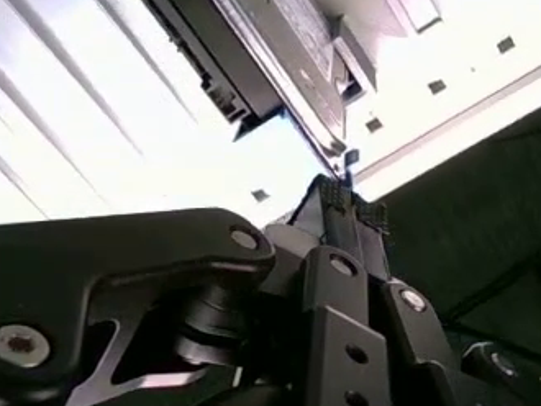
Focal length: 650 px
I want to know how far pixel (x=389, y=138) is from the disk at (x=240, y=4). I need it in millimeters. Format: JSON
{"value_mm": 189}
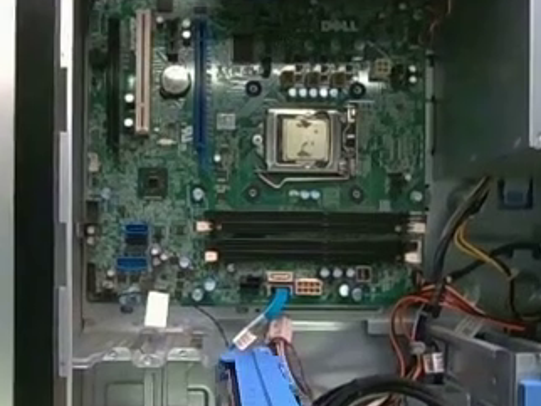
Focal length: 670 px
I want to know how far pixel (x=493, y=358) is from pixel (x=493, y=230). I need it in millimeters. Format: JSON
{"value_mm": 167}
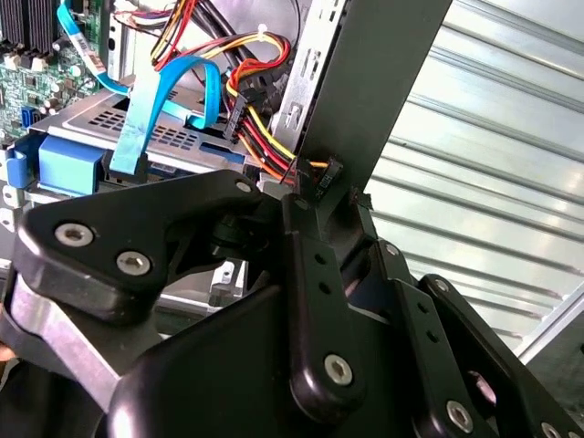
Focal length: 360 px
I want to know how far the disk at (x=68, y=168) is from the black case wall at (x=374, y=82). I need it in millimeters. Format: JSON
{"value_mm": 155}
